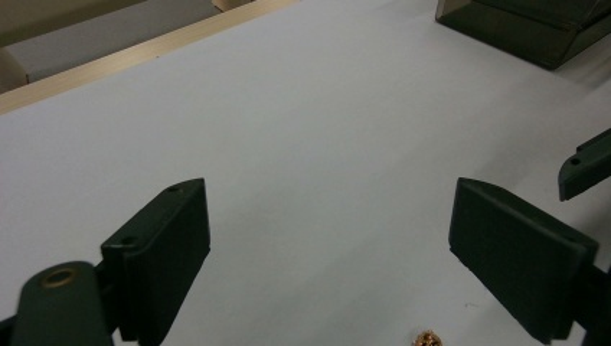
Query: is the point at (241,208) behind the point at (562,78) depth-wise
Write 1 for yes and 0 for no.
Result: 0
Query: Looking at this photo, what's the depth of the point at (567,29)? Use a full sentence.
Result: From the viewpoint of this photo, the point at (567,29) is 10.0 in away.
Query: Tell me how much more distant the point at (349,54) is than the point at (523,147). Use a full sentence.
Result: The depth gap between the point at (523,147) and the farther point at (349,54) is 3.8 in.
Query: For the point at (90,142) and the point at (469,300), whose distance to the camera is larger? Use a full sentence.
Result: Between the point at (90,142) and the point at (469,300), the one lying at greater depth is the point at (90,142).
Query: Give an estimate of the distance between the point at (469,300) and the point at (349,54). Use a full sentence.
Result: The segment joining the point at (469,300) and the point at (349,54) has a length of 10.0 in.
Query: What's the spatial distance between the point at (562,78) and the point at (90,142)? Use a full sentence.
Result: The distance separating the point at (562,78) and the point at (90,142) is roughly 16.5 in.
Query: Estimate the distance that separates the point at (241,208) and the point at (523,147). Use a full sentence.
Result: Taking depth into account, the point at (241,208) and the point at (523,147) are 8.3 in apart.
